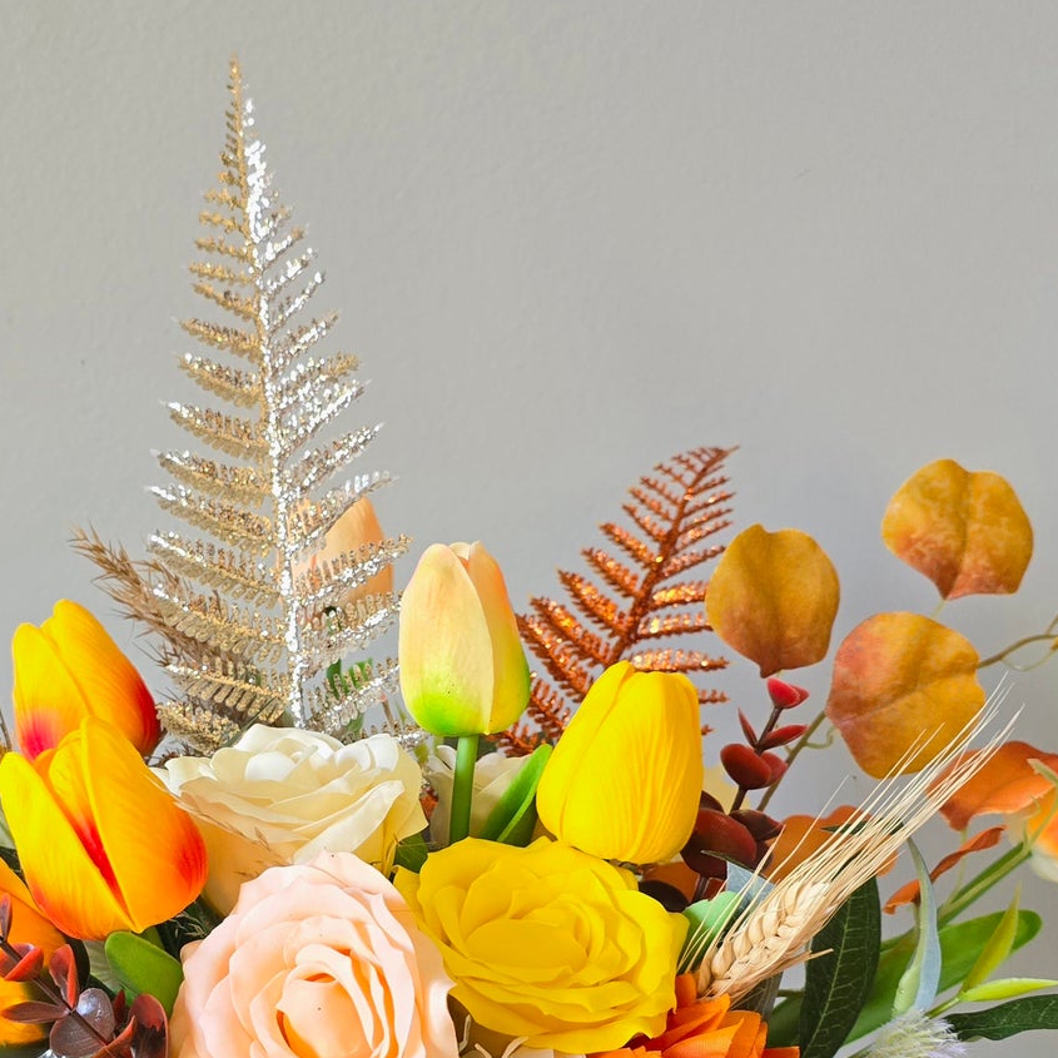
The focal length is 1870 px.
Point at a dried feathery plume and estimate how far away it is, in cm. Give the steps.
Pixel: (259, 488)
Endpoints: (236, 65), (264, 720)
Size in the image = √((264 − 236)² + (720 − 65)²) = 656 px
Actual size ≈ 20.3 cm
Distance = focal length × actual size / size in the image = 1870 × 20.3 / 656 = 57.9 cm
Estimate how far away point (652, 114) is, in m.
0.750
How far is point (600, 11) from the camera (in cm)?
74.2
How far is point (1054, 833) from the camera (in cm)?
58.0
